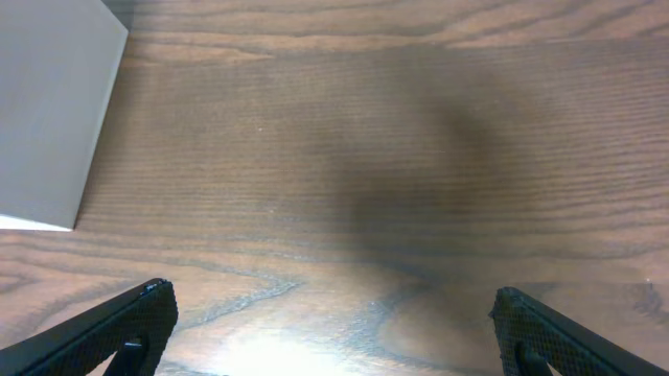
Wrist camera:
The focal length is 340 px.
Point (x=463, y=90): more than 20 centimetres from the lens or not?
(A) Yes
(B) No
A
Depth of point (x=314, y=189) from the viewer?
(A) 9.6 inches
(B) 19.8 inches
A
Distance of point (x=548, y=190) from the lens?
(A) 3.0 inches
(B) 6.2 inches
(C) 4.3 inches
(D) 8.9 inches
D
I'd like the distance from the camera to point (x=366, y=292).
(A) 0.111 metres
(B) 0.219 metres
B
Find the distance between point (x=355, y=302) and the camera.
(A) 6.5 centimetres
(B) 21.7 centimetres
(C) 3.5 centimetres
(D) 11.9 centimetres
B
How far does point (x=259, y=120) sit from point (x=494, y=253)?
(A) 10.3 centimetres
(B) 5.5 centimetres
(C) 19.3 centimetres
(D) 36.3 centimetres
C
